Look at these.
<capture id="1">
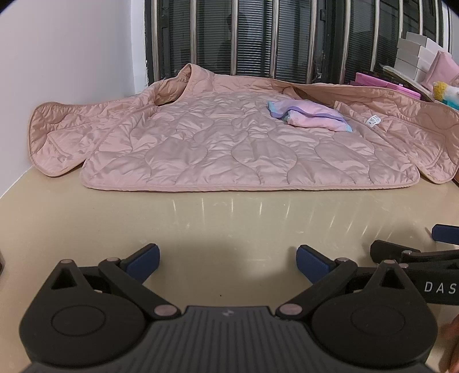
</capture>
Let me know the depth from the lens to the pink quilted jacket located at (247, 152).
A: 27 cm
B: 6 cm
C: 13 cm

A

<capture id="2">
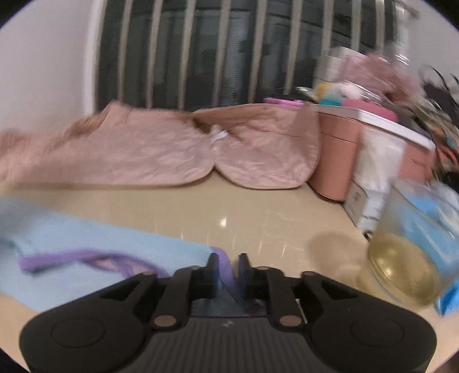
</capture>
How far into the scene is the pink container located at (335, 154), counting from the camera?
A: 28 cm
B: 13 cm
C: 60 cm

A

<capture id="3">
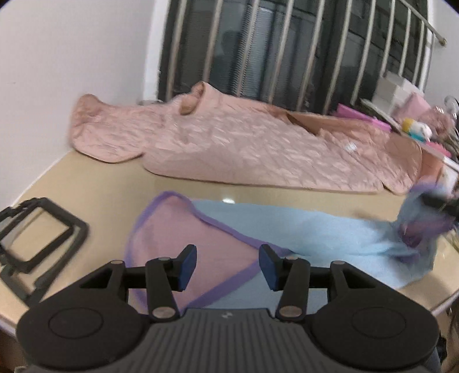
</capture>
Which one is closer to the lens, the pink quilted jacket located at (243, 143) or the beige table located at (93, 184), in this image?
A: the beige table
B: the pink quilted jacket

A

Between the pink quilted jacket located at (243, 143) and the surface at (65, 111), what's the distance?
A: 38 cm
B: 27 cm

A

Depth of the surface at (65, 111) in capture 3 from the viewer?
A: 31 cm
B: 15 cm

A

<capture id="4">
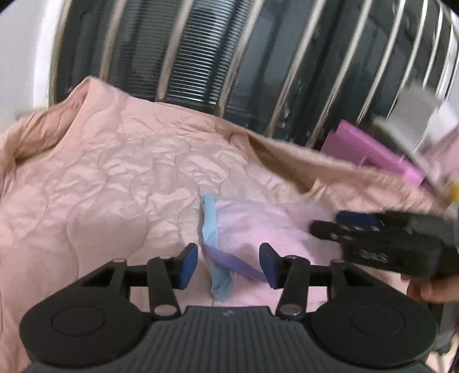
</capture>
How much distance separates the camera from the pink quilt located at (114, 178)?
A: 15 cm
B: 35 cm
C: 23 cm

C

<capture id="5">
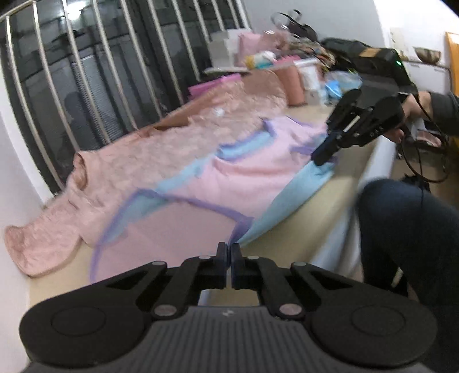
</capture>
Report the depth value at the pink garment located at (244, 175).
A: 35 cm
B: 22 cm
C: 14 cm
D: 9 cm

A

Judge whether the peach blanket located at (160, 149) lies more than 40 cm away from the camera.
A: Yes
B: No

A

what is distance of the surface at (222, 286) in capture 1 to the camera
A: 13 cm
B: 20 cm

A

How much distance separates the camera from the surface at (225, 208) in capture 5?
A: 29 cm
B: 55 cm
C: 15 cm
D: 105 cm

A

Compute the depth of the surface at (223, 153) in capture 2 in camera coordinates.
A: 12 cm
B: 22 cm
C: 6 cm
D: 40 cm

D

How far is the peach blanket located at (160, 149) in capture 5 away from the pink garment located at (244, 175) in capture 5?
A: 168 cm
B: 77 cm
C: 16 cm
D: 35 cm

D

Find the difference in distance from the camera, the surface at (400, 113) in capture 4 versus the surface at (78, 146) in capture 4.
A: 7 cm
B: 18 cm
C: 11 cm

B

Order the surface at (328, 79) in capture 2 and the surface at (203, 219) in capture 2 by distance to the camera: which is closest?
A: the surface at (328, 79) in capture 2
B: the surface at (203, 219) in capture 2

B

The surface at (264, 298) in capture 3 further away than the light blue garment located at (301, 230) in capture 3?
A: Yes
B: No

B

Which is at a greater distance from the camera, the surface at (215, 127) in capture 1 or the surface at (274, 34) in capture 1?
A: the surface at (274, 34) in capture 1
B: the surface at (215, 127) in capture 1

A

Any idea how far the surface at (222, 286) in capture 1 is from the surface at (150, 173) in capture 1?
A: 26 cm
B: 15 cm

B

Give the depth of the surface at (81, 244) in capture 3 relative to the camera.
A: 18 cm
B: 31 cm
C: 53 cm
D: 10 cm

A

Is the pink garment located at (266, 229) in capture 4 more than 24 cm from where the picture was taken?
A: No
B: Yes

A

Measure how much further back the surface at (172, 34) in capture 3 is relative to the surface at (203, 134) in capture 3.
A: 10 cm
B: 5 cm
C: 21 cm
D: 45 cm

C

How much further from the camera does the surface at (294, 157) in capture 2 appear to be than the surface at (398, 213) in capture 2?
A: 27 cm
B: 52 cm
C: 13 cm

A

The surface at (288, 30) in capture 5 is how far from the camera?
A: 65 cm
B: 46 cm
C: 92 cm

A

